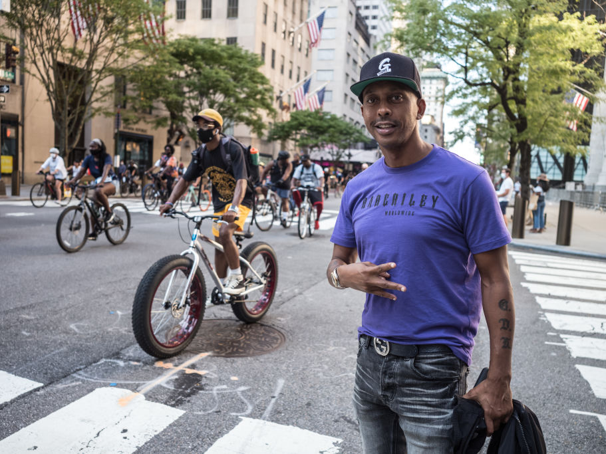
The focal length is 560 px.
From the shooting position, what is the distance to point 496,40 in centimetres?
1895

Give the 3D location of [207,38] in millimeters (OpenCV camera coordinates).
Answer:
(-6563, -12902, 38504)

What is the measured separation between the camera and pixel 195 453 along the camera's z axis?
119 inches

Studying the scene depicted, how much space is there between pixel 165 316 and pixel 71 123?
31889 millimetres

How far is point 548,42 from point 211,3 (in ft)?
131

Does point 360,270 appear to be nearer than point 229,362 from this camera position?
Yes

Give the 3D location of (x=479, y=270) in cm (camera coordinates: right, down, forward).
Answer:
(59, 15, 189)

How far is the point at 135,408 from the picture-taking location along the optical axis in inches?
138

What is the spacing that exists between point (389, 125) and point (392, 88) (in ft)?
0.43

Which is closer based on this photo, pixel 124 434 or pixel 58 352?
pixel 124 434

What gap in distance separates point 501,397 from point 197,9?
2183 inches

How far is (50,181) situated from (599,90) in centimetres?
1961

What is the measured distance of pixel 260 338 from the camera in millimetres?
5176

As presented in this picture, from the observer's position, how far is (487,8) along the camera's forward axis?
61.9ft

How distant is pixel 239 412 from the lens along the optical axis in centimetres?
355

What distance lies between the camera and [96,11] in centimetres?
2338

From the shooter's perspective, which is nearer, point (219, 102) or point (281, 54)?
point (219, 102)

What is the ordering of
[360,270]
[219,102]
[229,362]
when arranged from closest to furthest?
[360,270], [229,362], [219,102]

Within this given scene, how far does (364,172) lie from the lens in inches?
85.4

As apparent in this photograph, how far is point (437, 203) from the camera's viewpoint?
1857mm

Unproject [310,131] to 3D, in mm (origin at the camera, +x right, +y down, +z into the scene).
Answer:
(744, -9647, 56968)

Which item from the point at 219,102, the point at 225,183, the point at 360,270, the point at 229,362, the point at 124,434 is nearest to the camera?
the point at 360,270

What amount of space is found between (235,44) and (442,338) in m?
40.9
